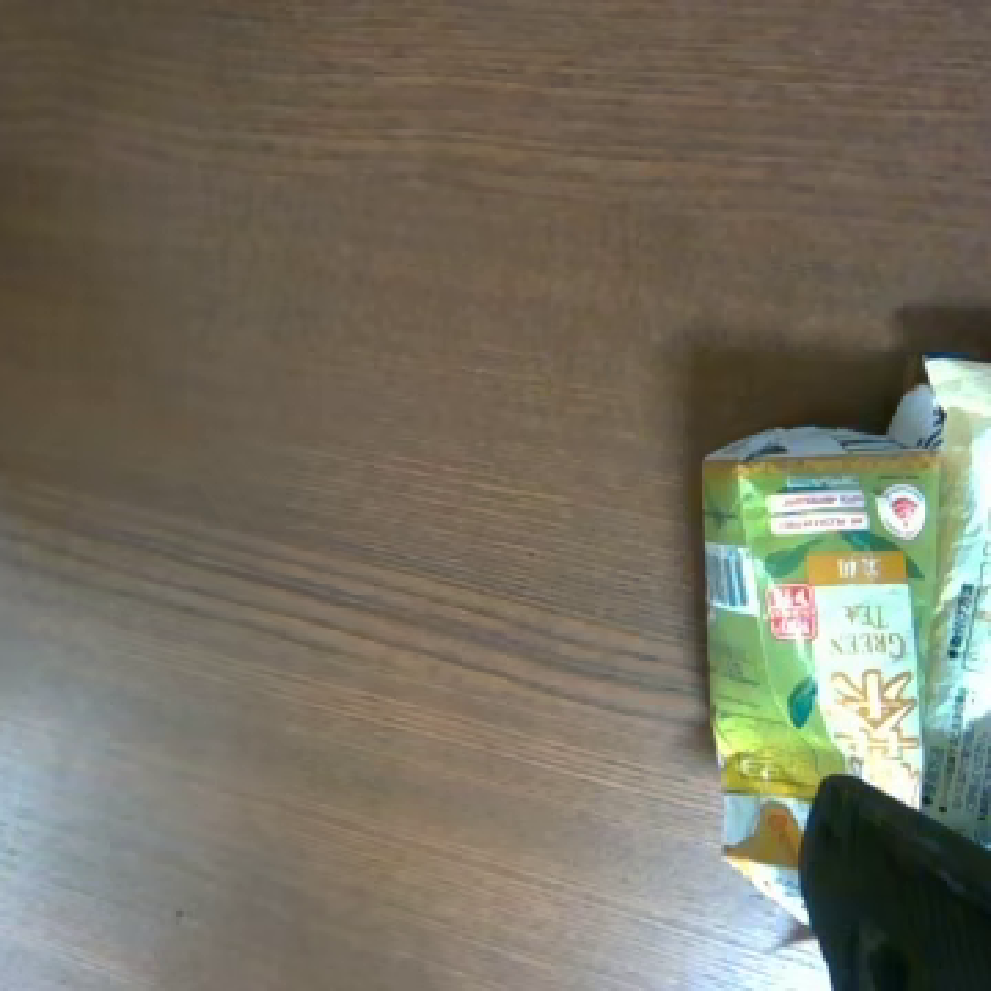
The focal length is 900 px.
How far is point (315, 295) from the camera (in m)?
0.326
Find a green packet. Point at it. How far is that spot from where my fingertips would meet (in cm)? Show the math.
Where the fingertips would meet: pixel (364, 820), depth ≈ 9.5 cm
Green packet: pixel (818, 494), depth ≈ 24.0 cm
Forward = object depth - fingertip depth = 24.0 - 9.5 = 14.5 cm
Right of the fingertips ≈ 12.2 cm
Down from the fingertips ≈ -3.4 cm
Total distance = sqrt(forward^2 + right^2 + down^2) = sqrt(14.5^2 + 12.2^2 + (-3.4)^2) = 19.3 cm
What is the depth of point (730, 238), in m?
0.284
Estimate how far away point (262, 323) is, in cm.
33.3
